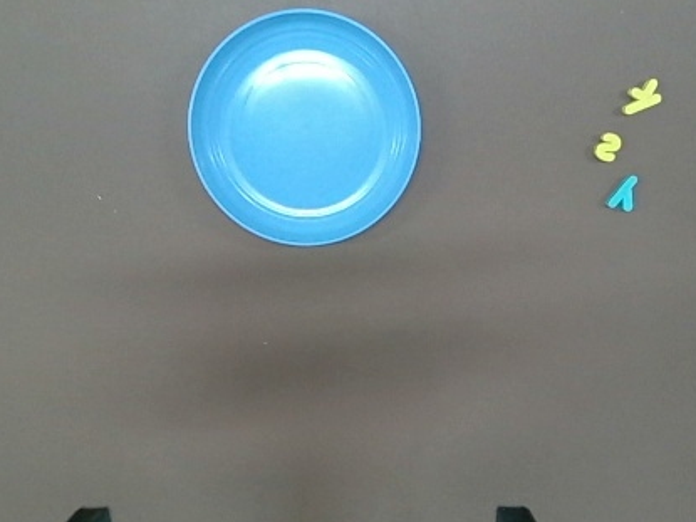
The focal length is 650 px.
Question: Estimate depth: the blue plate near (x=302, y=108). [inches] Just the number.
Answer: 22.3

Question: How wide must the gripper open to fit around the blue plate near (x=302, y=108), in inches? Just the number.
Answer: 7.8

